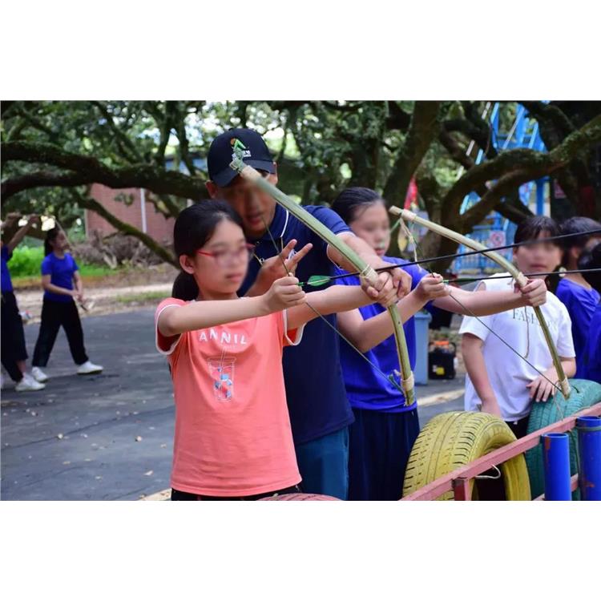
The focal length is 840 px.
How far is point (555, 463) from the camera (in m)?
2.295
